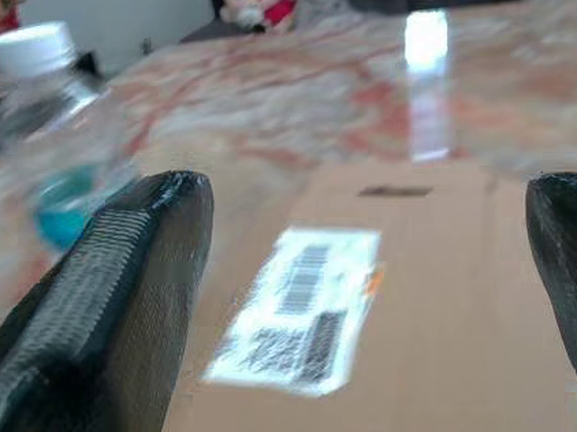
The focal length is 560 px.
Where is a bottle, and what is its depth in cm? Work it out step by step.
Location: (58, 125)
Opposite edges: (2, 159), (113, 96)
Span in the image = sqrt((113 - 2)**2 + (159 - 96)**2) = 128 px
Actual span ~ 5.3 cm
Distance = focal length * actual span / span in the image = 560 * 5.3 / 128 = 23.2 cm
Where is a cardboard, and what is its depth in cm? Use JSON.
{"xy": [455, 391], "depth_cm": 18.7}
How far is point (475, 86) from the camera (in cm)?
51.5
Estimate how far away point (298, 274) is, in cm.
25.6
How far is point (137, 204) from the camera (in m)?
0.077
